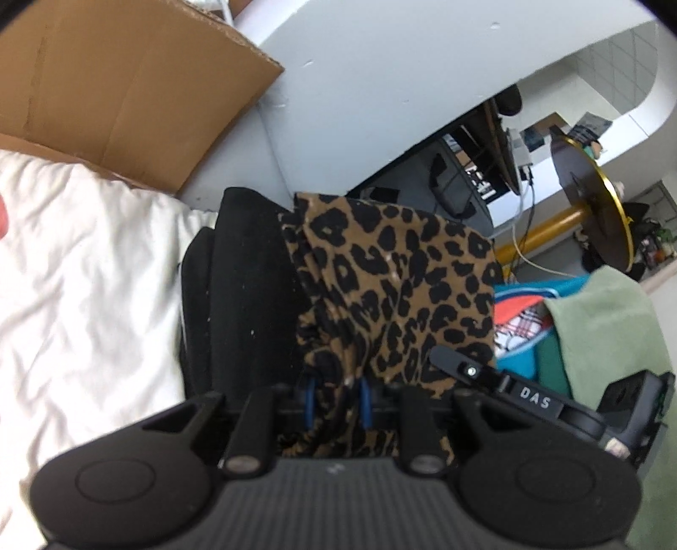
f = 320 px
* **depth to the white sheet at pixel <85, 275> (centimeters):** 19
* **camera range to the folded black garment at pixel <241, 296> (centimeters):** 28
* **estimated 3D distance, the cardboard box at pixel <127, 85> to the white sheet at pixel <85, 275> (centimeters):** 16
